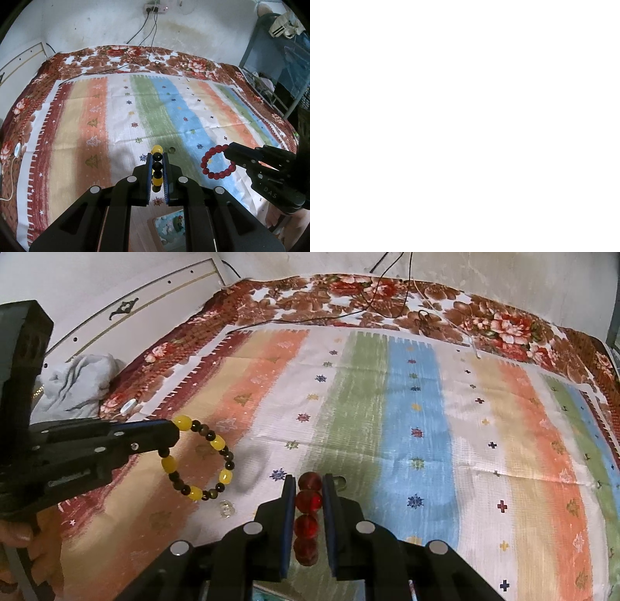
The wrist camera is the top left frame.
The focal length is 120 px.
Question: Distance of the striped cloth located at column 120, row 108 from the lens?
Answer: Approximately 408 mm.

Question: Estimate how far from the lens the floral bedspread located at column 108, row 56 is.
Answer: Approximately 684 mm.

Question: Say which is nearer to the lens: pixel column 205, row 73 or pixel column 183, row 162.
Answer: Pixel column 183, row 162.

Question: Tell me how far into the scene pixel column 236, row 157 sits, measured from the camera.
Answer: Approximately 134 mm.

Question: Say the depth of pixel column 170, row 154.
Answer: Approximately 328 mm.

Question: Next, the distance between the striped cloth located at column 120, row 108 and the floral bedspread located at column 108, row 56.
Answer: Approximately 560 mm.

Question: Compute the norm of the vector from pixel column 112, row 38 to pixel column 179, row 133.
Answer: Approximately 925 mm.

